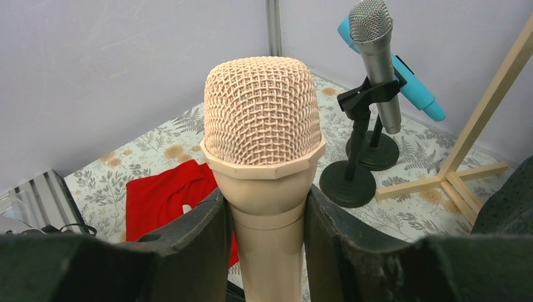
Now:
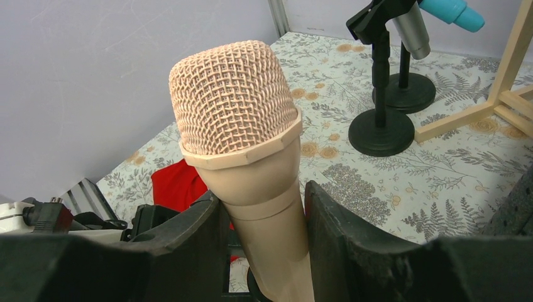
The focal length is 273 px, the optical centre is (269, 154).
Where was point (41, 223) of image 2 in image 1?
moved
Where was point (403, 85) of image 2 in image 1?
[373, 144]
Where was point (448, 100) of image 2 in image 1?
[407, 166]
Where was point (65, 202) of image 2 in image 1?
[25, 192]
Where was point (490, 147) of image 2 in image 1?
[432, 216]
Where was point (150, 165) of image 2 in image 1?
[125, 170]
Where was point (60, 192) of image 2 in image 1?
[21, 179]
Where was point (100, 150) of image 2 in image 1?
[73, 144]
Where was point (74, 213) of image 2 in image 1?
[35, 207]
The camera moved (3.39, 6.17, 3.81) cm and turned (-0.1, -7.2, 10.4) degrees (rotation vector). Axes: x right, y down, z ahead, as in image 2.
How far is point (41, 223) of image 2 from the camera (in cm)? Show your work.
In image 1: it moved, so can't triangulate
Estimated depth ≈ 13.3 cm
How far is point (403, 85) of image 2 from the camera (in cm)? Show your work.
In image 1: (373, 144)
Lens distortion: small
With the camera's turn undone = (373, 144) rotated by (0.1, 7.2, -10.4) degrees = (410, 120)
Shift in y = 120 - 85 = 35 px
Pixels from centre = 120 - 154 = -34 px
Depth = (focal length × move down - pixels from centre × move ahead) / shift = (273 × 6.17 - (-34) × 3.81) / 35 = (1684.41 - (-129.54)) / 35 = 1813.95 / 35 = 51.8 cm
